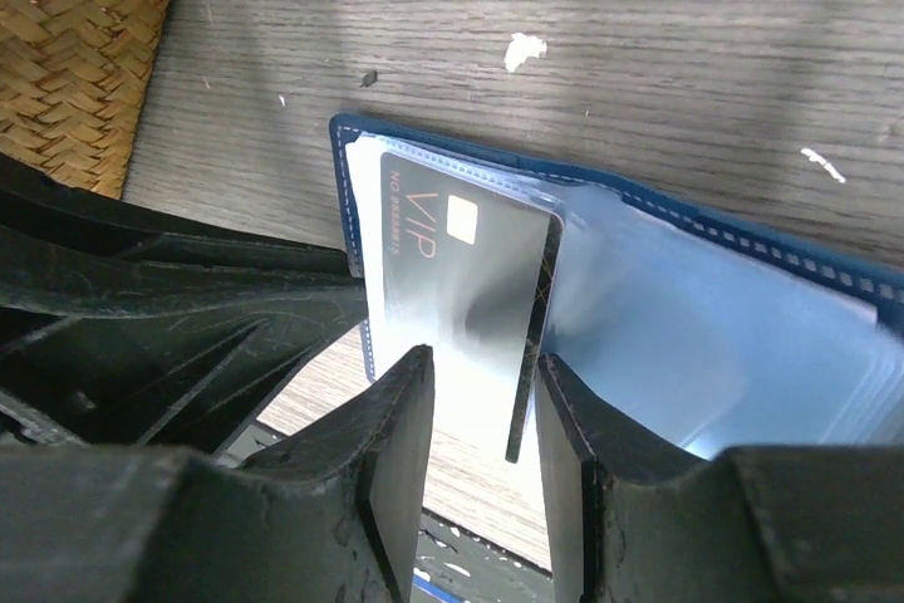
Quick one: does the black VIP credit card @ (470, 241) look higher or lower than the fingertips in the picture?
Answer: Higher.
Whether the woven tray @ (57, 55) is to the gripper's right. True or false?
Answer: False.
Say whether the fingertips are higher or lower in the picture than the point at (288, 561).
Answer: Higher.
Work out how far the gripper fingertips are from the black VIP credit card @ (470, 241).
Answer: 3.5 cm.
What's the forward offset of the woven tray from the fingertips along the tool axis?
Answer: 6.4 cm.
